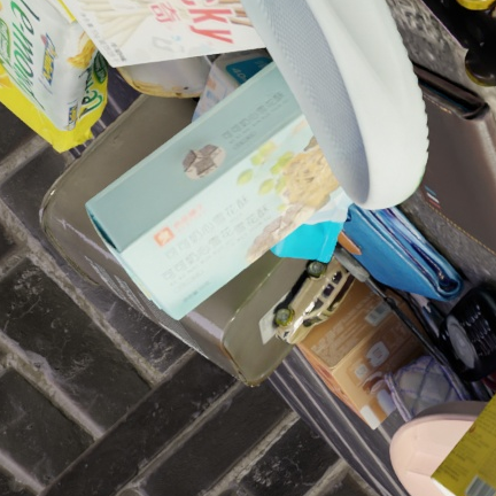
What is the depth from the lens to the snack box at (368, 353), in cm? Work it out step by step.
Opposite edges: (308, 333), (394, 410)
Actual size across the line of sight: about 10.6 cm
Size in the image = sqrt((394 - 308)^2 + (410 - 333)^2) = 115 px
Focal length: about 1050 px
Distance = focal length * actual size / size in the image = 1050 * 10.6 / 115 = 96.8 cm
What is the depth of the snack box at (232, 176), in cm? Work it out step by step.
Opposite edges: (113, 257), (315, 136)
Actual size across the line of sight: about 13.3 cm
Size in the image = sqrt((315 - 113)^2 + (257 - 136)^2) = 235 px
Distance = focal length * actual size / size in the image = 1050 * 13.3 / 235 = 59.4 cm
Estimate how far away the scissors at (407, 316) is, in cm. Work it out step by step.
Opposite edges: (337, 247), (464, 385)
Actual size across the line of sight: about 15.5 cm
Size in the image = sqrt((464 - 337)^2 + (385 - 247)^2) = 188 px
Distance = focal length * actual size / size in the image = 1050 * 15.5 / 188 = 86.6 cm
